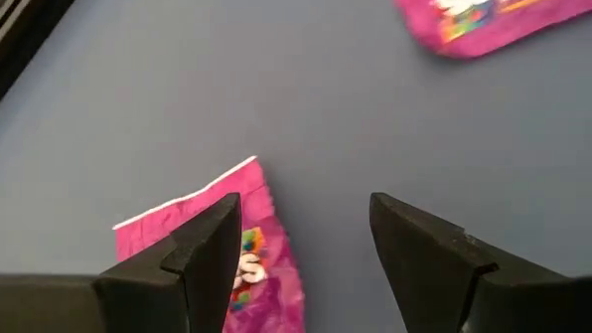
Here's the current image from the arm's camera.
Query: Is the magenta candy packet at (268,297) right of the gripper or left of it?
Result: left
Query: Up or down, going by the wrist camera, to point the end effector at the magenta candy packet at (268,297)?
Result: down
